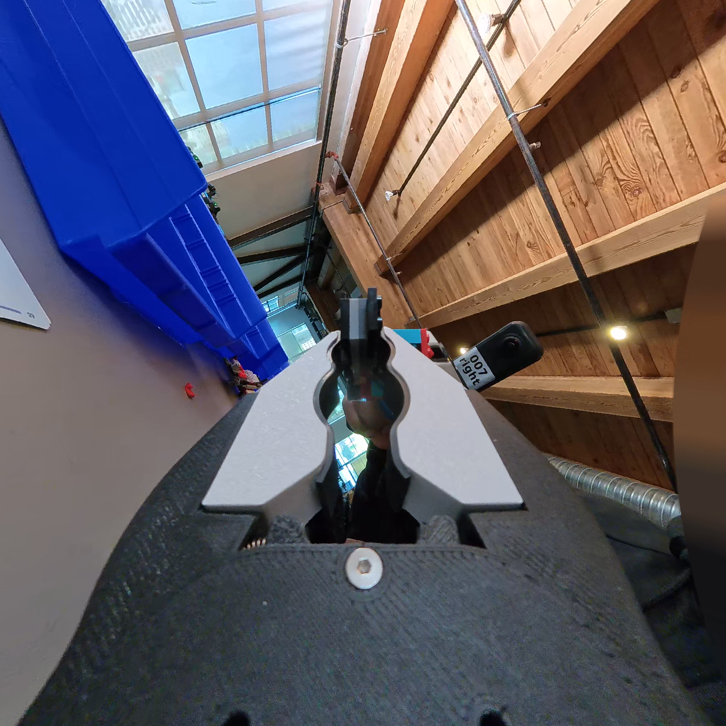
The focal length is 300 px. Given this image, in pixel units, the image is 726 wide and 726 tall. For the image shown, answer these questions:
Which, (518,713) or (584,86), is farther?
(584,86)

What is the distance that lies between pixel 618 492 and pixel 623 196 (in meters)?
2.10

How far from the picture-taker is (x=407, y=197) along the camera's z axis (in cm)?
417.1

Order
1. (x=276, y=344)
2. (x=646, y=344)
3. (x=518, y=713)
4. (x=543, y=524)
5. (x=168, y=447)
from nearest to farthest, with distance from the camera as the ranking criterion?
1. (x=518, y=713)
2. (x=543, y=524)
3. (x=168, y=447)
4. (x=276, y=344)
5. (x=646, y=344)

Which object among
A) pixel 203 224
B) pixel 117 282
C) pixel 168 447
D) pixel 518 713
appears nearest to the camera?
pixel 518 713

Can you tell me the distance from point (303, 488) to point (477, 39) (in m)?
2.82

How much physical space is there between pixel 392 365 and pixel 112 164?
9.85 inches

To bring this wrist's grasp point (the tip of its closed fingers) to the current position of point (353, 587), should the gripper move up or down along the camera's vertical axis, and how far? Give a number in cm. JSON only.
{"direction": "down", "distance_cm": 5.2}

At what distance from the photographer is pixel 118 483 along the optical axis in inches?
5.54

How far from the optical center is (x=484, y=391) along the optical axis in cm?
425.2

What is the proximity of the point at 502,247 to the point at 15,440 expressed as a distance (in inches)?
144.77

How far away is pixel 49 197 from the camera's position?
0.20m

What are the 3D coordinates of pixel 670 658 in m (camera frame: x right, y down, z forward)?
(0.207, 0.199, 0.205)

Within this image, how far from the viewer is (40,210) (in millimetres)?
204

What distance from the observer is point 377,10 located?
270.2 cm

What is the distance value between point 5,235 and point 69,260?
52 millimetres

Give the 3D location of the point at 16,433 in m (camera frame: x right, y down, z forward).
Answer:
(-0.121, 0.025, 0.106)

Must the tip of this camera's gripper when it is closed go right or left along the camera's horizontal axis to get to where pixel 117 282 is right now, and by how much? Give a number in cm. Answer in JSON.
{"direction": "left", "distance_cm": 18.6}

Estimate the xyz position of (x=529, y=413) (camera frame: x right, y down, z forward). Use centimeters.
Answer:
(226.0, 68.9, 412.4)

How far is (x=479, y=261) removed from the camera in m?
3.58

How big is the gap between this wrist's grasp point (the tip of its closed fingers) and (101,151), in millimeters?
232

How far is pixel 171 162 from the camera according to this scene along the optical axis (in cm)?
20.9

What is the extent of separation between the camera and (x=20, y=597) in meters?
0.08

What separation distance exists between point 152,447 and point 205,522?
0.16 m

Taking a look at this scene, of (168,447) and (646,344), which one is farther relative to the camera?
(646,344)

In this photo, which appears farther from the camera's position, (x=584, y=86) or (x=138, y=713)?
(x=584, y=86)

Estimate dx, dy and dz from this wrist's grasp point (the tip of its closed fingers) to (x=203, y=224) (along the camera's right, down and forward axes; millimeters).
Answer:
(-226, -179, 277)
